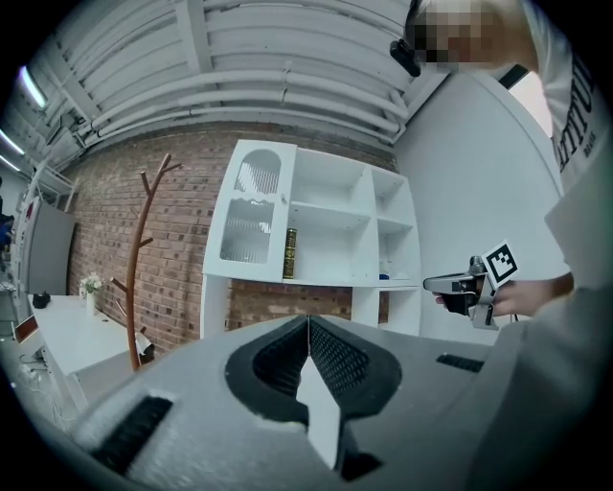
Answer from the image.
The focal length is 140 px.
(1) The spot at [328, 278] — depth?
(A) 0.422 metres
(B) 0.785 metres
Solution: B
(2) For this image, is the spot at [205, 195] less than 0.5 metres away from the camera?
(A) No
(B) Yes
Solution: A
(3) What's the straight distance from the spot at [271, 244] over to the spot at [328, 278]?
(A) 0.249 metres
(B) 1.112 metres
(C) 0.410 metres
(D) 0.675 metres
Solution: C
(4) If you measured straight from the spot at [205, 195] to the spot at [275, 254] with a ruler, what would you get?
(A) 1.526 metres
(B) 0.742 metres
Solution: B
(5) Judging from the image, how far is the spot at [415, 185] from the spot at [278, 306]?
(A) 1.988 metres
(B) 1.413 metres
(C) 2.798 metres
Solution: B
(6) depth from camera for the spot at [275, 254]
(A) 0.515 metres
(B) 0.743 metres
Solution: A
(7) which of the spot at [415, 185] and the spot at [278, 306] does the camera see from farther away
(A) the spot at [415, 185]
(B) the spot at [278, 306]
Solution: A
(8) Is distance camera to the spot at [271, 244] smaller than 0.2 metres?
(A) No
(B) Yes
Solution: A
